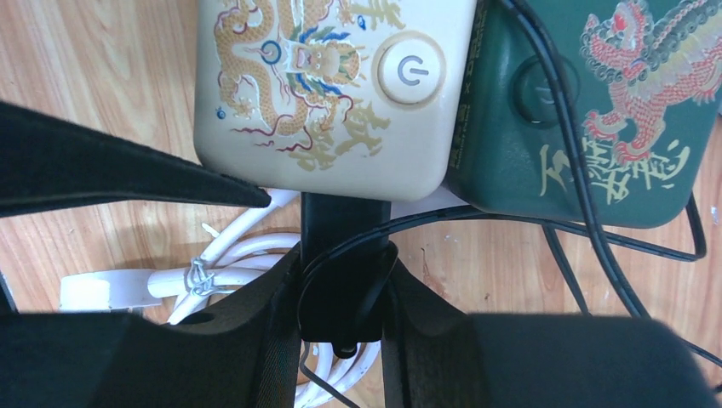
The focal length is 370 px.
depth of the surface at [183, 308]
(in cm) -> Around 17.5 centimeters.
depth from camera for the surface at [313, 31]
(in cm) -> Around 7.1 centimeters.
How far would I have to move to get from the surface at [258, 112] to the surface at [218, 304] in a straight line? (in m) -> Around 0.045 meters.
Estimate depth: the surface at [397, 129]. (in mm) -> Around 78 millimeters.
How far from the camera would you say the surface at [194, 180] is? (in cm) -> Around 6.8 centimeters.
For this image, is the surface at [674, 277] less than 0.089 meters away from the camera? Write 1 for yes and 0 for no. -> 0
